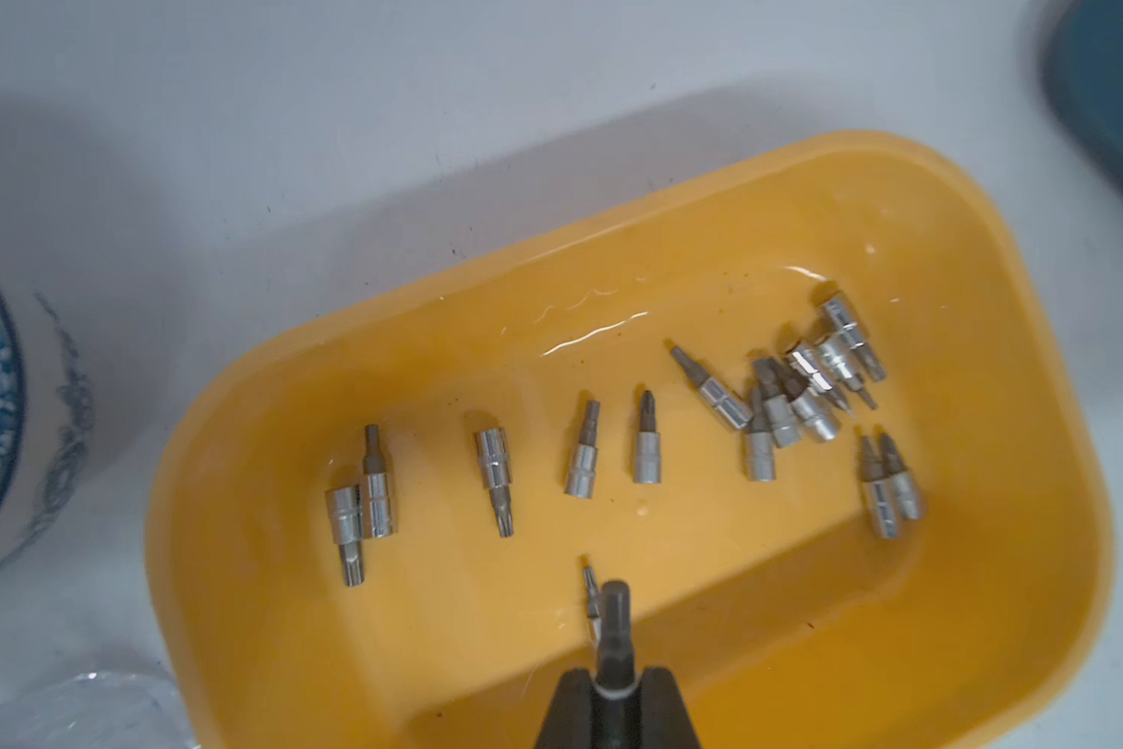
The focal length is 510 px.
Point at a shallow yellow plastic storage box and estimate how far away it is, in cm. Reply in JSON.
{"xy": [858, 657], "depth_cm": 17.8}
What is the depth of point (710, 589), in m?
0.201
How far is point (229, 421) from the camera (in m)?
0.137
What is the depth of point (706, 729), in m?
0.174
